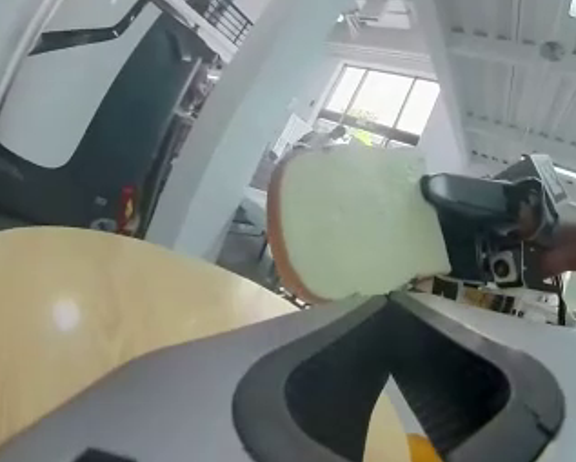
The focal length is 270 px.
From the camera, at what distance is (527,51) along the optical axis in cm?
126.1

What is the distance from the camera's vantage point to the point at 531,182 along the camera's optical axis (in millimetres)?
177

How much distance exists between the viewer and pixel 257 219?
1.046 meters

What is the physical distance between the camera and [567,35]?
916 millimetres

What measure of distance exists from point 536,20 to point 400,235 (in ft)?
7.602

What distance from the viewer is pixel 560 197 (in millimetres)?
182

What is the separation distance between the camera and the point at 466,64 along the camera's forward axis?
1979mm

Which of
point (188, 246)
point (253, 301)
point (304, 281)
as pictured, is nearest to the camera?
point (304, 281)

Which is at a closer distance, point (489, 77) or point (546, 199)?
point (546, 199)

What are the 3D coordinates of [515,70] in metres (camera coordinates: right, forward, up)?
(2.021, 1.620, 1.426)

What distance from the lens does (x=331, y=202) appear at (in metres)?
0.154

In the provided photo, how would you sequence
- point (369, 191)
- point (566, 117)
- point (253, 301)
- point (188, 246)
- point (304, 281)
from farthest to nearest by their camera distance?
point (566, 117) → point (188, 246) → point (253, 301) → point (369, 191) → point (304, 281)

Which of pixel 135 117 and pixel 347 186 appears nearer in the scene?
pixel 347 186

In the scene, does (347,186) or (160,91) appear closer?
(347,186)

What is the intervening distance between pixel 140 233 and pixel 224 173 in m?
0.618

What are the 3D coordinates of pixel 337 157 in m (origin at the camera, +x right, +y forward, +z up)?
(0.028, 0.158, 0.043)

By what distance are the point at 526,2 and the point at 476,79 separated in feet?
4.059

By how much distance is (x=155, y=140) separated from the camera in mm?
1119

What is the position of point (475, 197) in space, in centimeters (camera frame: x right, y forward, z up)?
(14.4, 18.1, 2.0)

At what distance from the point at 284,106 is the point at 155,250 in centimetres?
69.0

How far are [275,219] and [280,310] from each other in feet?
1.352

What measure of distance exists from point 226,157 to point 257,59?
1.158 ft

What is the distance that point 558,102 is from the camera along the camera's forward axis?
163.0 centimetres
